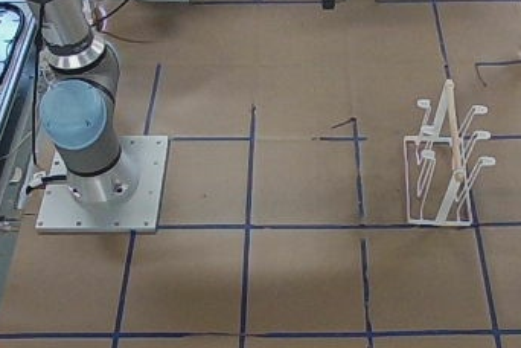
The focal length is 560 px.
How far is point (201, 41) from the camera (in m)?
1.463
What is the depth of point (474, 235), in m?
1.163
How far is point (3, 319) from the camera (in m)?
1.082
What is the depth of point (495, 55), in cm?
143.1
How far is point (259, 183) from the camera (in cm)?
123.9
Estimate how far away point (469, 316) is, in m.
1.075
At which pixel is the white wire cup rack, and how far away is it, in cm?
(439, 176), 123.4 cm
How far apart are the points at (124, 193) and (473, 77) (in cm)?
88.3
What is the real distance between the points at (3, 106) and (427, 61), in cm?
173.6
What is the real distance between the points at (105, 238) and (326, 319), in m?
0.491
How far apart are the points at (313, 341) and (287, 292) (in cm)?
11.3
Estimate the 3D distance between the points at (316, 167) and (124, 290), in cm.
49.0
